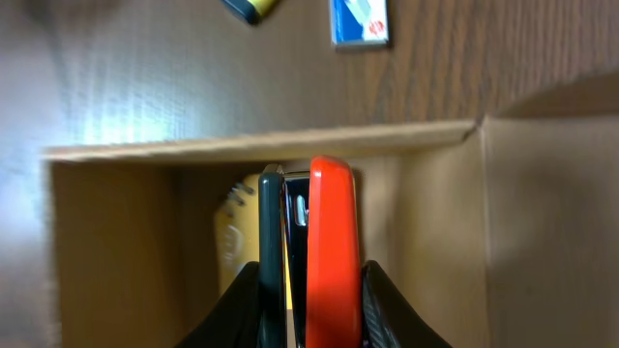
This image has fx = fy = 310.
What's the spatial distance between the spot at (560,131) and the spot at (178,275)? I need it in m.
0.190 meters
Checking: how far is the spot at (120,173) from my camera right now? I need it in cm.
12.8 centimeters
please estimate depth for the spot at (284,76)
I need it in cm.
19.3 centimeters
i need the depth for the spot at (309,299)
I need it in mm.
77 millimeters
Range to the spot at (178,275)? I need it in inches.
7.2 inches
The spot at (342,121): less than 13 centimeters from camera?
nope
